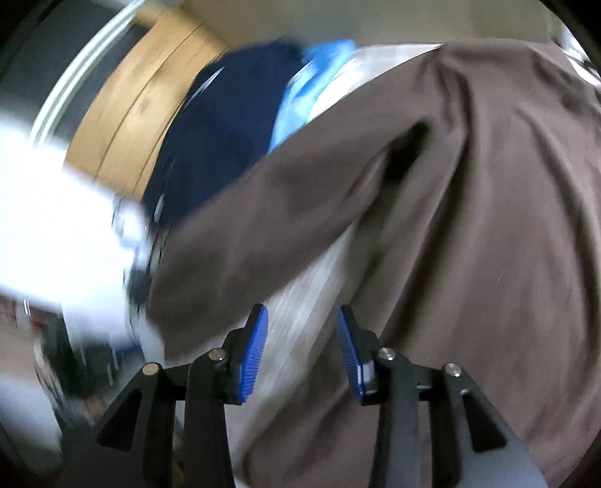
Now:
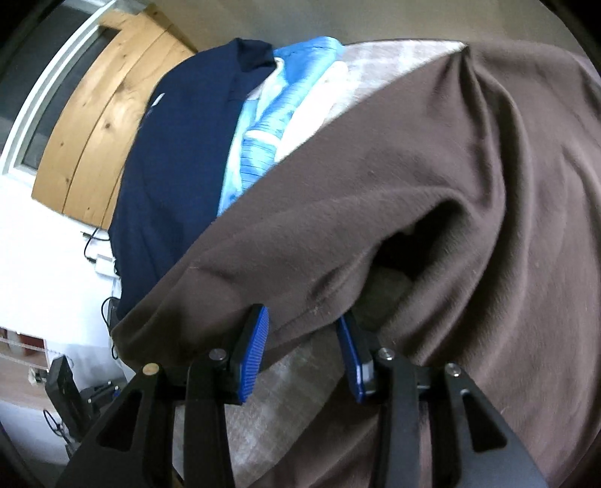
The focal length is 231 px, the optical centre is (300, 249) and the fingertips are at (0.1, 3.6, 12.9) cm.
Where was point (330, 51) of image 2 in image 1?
[346, 52]
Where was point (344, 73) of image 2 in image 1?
[355, 67]
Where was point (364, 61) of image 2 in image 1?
[370, 59]
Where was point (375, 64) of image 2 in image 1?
[377, 61]
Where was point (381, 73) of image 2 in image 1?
[380, 67]
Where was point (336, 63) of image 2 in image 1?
[350, 61]
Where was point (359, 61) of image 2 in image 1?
[366, 59]
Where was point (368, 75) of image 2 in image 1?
[372, 68]
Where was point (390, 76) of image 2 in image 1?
[386, 68]
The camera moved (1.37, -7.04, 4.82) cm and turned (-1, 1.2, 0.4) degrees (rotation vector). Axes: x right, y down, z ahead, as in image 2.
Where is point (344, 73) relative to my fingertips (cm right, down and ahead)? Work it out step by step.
Match in image 1: (355, 67)
Lens distortion: too large to triangulate
Estimated depth ≈ 15.7 cm
Right of the camera ≈ 3.8 cm
Down from the camera ≈ -15.5 cm
Offset = (right, down, depth) - fingertips = (3.8, -15.5, 15.7) - (0.1, 3.6, 12.9) = (3.7, -19.1, 2.8) cm
Would the fingertips close on that exact spot? no
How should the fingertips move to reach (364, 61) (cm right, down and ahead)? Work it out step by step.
Match in image 1: (370, 59)
Lens distortion: too large to triangulate
Estimated depth ≈ 15.0 cm
Right of the camera ≈ 5.8 cm
Down from the camera ≈ -16.9 cm
Offset = (right, down, depth) - fingertips = (5.8, -16.9, 15.0) - (0.1, 3.6, 12.9) = (5.7, -20.5, 2.1) cm
Would the fingertips close on that exact spot? no
